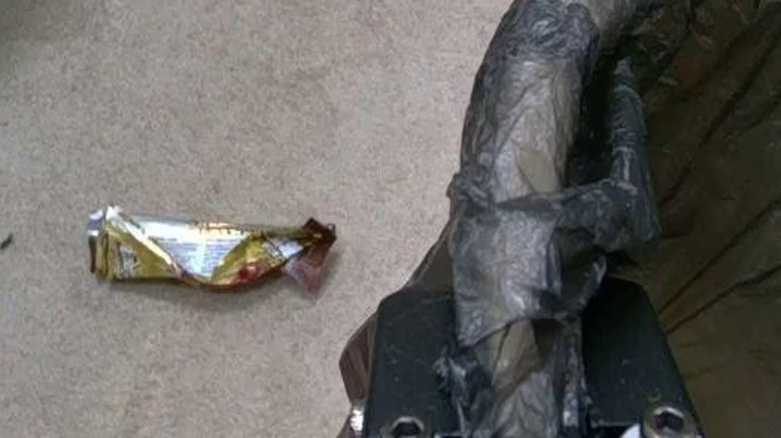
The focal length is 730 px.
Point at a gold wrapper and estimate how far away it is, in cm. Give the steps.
Position in the image: (130, 246)
Endpoints: (90, 242), (325, 258)
Size in pixels = sqrt((325 - 90)^2 + (258 - 242)^2) = 236 px
Physical size: about 17.7 cm
Distance from the camera = focal length * physical size / size in pixels = 730 * 17.7 / 236 = 54.8 cm
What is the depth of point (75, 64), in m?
0.679
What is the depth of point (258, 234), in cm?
57.1
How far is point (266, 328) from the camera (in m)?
0.559
